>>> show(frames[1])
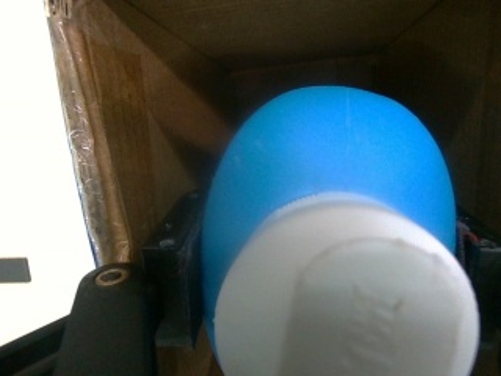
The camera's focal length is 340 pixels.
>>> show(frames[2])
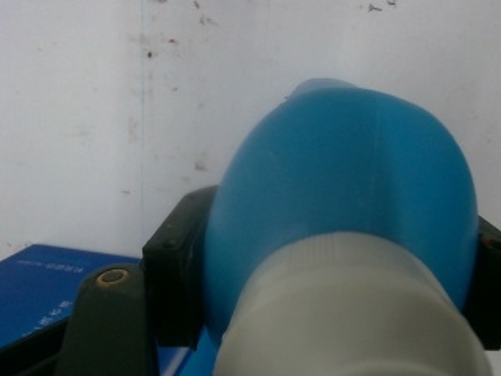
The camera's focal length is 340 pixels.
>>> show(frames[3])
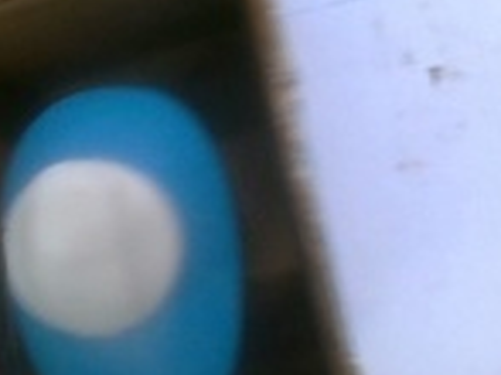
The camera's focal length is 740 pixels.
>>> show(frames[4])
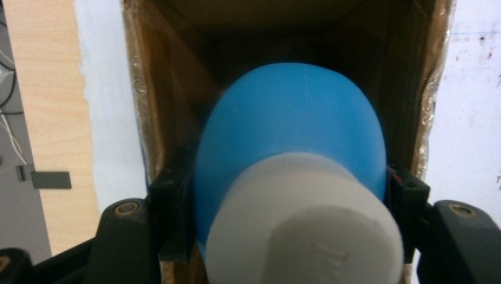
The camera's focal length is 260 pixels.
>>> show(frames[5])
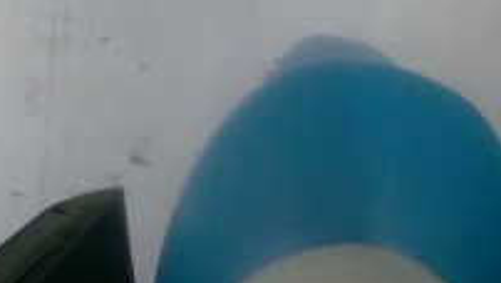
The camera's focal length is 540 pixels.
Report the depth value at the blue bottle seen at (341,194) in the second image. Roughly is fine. Roughly 7 cm.
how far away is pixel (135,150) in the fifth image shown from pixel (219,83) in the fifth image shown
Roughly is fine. Roughly 5 cm.
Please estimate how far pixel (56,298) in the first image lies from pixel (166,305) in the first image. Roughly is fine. Roughly 28 cm.
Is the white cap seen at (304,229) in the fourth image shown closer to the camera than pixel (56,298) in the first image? Yes.
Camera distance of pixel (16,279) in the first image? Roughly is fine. Roughly 30 cm.
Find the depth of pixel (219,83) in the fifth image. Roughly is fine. Roughly 23 cm.
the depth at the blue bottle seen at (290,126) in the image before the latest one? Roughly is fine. Roughly 7 cm.
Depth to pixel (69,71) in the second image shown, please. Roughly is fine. Roughly 23 cm.
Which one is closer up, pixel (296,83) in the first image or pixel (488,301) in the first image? Pixel (488,301) in the first image.
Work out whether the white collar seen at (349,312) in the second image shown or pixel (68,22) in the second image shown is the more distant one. Pixel (68,22) in the second image shown.
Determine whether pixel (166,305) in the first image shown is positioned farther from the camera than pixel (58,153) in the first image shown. No.
